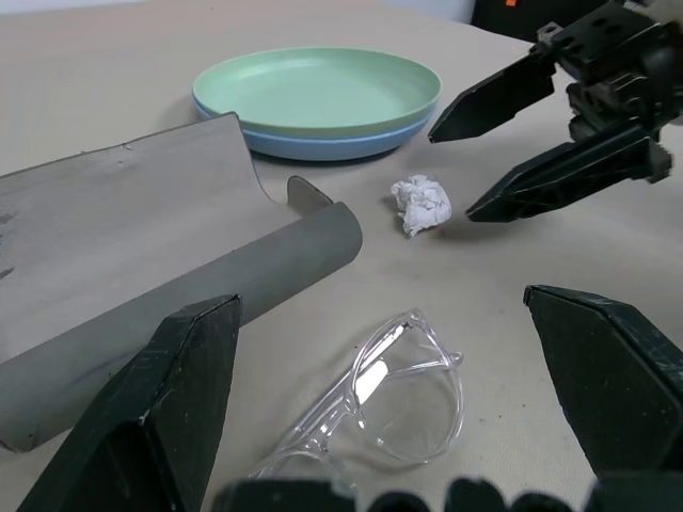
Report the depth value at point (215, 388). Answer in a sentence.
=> As far as I can tell, point (215, 388) is 8.3 centimeters from the camera.
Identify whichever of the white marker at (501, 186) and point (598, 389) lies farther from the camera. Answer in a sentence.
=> I can't see the white marker here.
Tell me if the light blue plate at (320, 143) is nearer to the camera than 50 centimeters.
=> Yep
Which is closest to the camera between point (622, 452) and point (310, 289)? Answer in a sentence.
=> Looking at point (622, 452) and point (310, 289), what sits nearer the lens is point (622, 452).
